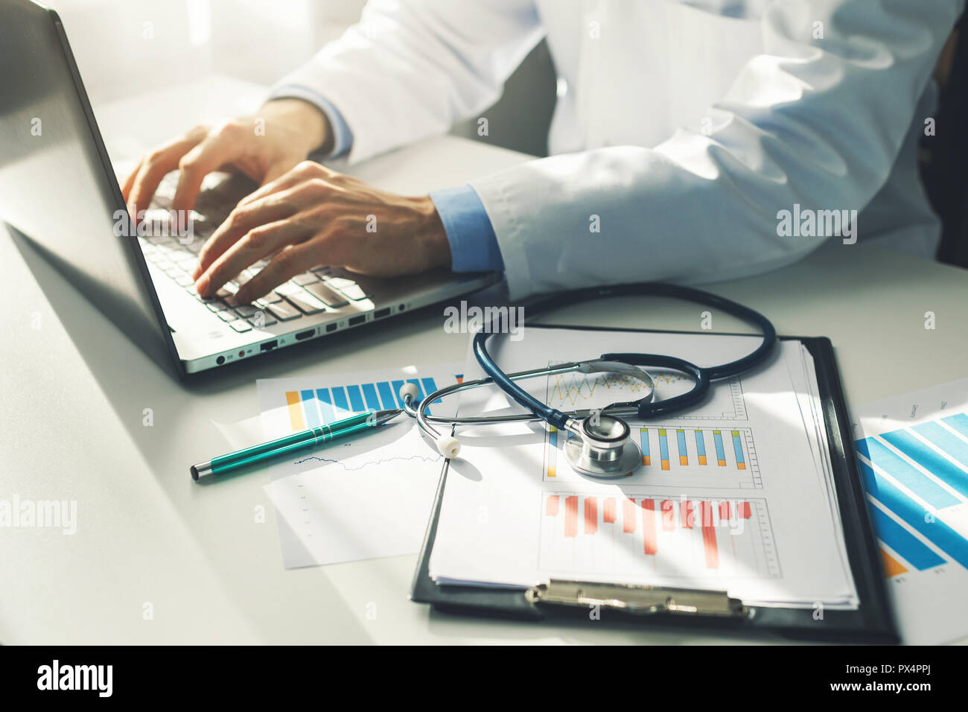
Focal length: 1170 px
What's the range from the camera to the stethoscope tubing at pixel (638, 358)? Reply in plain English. The distance from the camera to the stethoscope tubing at pixel (638, 358) is 75 cm.
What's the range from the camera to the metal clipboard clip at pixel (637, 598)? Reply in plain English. The distance from the camera to the metal clipboard clip at pixel (637, 598) is 57 cm.
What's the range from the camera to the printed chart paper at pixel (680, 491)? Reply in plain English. The distance from the camera to the printed chart paper at pixel (680, 491) is 64 cm.
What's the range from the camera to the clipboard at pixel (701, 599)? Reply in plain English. The distance from the camera to the clipboard at pixel (701, 599) is 57 cm.
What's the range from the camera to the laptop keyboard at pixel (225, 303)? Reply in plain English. The distance from the camera to the laptop keyboard at pixel (225, 303) is 81 cm.
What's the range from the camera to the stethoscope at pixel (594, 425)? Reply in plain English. The distance from the camera to the stethoscope at pixel (594, 425) is 67 cm.
